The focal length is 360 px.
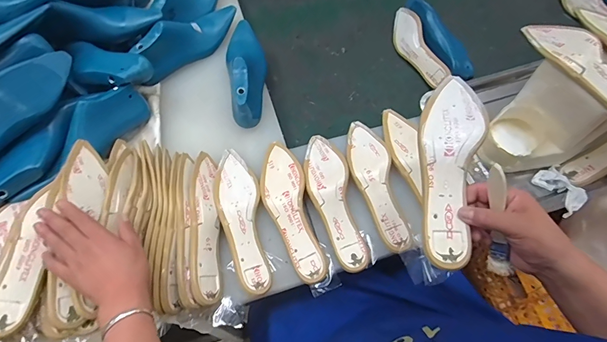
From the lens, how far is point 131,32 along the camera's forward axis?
29.42 inches

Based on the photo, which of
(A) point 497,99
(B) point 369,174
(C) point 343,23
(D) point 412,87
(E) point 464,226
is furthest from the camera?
(C) point 343,23

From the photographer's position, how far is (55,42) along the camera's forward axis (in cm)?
71.8

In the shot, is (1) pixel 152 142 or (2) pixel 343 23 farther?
(2) pixel 343 23

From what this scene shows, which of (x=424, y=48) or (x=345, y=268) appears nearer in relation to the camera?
(x=345, y=268)

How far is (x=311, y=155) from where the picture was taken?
67.1 cm

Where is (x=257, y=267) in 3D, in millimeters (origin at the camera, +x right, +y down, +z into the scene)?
(-73, 155, 574)

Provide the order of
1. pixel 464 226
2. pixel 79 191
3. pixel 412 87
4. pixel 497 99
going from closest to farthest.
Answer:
pixel 464 226
pixel 79 191
pixel 497 99
pixel 412 87

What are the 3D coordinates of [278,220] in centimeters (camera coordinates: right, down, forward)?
(-4.1, 8.3, 60.7)

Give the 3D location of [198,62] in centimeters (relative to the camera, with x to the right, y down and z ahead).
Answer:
(-23.0, -23.5, 78.4)

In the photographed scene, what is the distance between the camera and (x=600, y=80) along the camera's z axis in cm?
53.4

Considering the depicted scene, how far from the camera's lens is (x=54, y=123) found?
61.8 centimetres

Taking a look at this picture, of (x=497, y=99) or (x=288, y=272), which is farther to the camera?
(x=497, y=99)

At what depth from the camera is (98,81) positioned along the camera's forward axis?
682 millimetres

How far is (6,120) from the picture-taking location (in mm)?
579

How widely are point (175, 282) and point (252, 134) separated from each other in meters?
0.31

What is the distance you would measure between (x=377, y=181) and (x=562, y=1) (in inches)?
33.51

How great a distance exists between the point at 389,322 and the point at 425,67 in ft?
1.98

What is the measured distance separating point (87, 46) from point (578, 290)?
0.89 m

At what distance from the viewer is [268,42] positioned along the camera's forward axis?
2.977 ft

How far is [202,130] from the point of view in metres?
0.71

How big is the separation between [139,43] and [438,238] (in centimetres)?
68.2

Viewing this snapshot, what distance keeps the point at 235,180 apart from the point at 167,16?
0.41m
